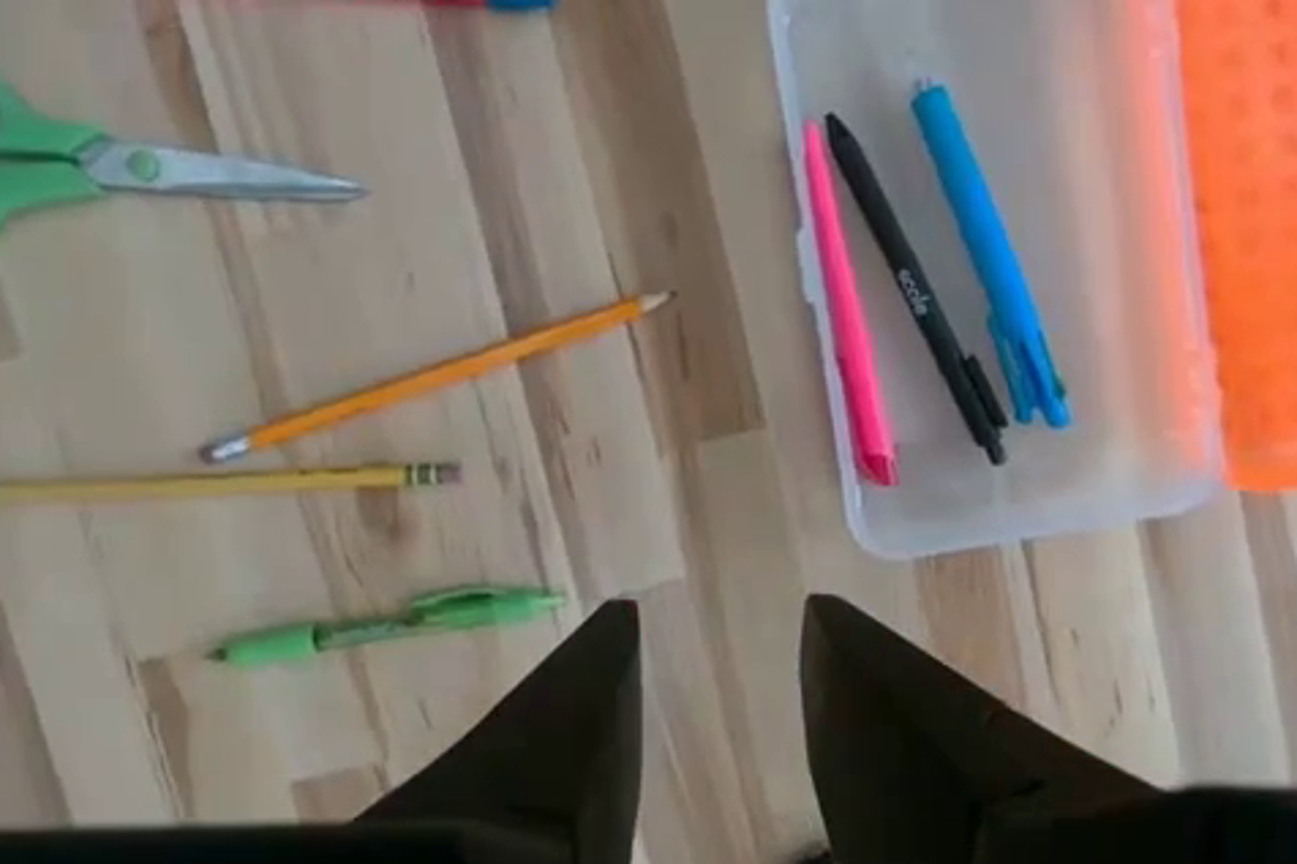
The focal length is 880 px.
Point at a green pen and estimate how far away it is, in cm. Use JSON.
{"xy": [388, 625], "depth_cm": 34.2}
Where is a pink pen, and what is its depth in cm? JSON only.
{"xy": [846, 314], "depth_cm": 33.2}
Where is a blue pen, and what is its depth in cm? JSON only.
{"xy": [987, 249], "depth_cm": 31.7}
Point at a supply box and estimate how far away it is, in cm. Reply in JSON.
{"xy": [1025, 513], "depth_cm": 34.5}
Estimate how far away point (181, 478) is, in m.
0.34
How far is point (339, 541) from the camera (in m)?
0.34
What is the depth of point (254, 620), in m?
0.34
